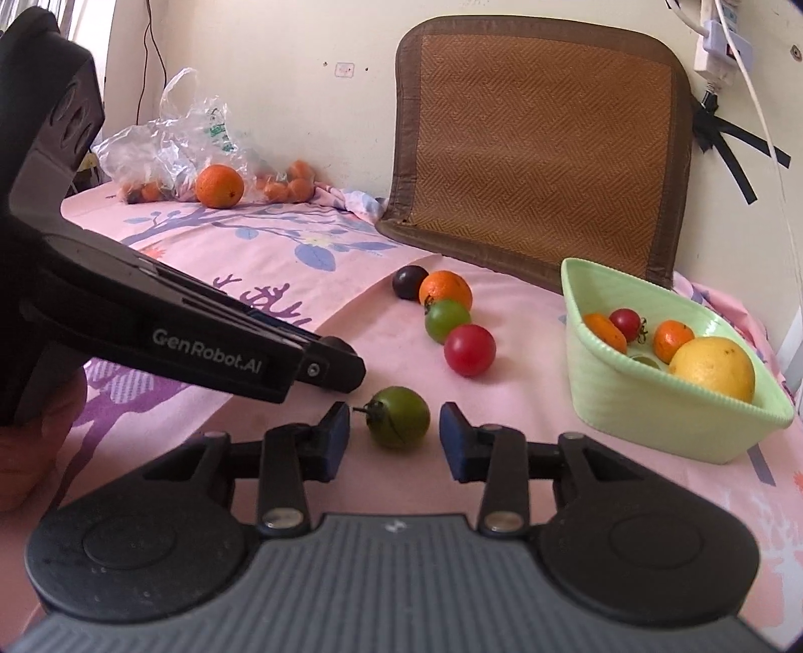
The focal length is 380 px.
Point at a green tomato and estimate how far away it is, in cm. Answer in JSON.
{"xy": [399, 417], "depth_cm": 14.1}
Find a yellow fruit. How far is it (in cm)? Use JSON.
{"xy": [713, 367], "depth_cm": 14.6}
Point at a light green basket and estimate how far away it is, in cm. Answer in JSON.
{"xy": [648, 417], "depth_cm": 15.6}
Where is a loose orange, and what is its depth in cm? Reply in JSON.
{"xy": [220, 186], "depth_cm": 43.7}
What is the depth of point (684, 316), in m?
0.26
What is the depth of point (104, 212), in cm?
41.2
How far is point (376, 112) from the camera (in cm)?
48.2
